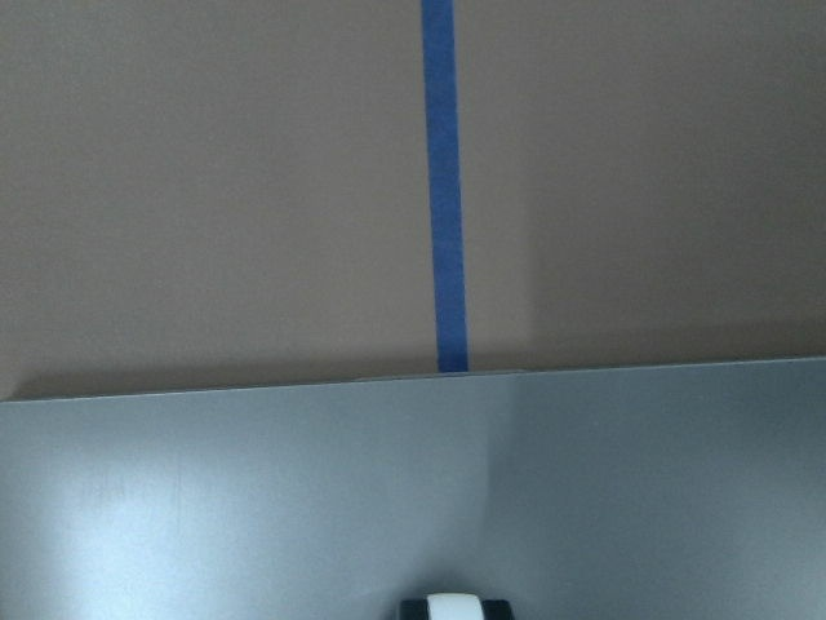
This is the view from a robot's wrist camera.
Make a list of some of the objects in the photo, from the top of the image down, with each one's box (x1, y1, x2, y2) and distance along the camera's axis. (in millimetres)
- blue tape strip: [422, 0, 468, 372]; 198 mm
- gray metal panel: [0, 359, 826, 620]; 202 mm

